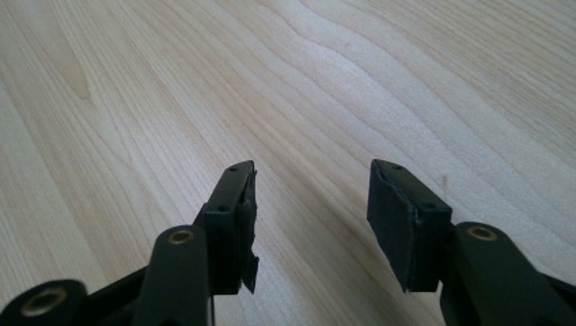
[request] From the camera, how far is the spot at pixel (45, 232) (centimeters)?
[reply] 14.6 centimeters from the camera.
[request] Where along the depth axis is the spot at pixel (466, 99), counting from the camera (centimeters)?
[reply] Close to 12.4 centimeters.
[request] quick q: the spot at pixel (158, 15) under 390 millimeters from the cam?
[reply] yes
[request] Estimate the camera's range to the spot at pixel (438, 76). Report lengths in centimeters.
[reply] Roughly 12.9 centimeters.
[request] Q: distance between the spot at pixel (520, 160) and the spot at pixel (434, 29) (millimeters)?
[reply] Looks like 69 millimeters.
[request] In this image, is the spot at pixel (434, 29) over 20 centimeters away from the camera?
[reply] no
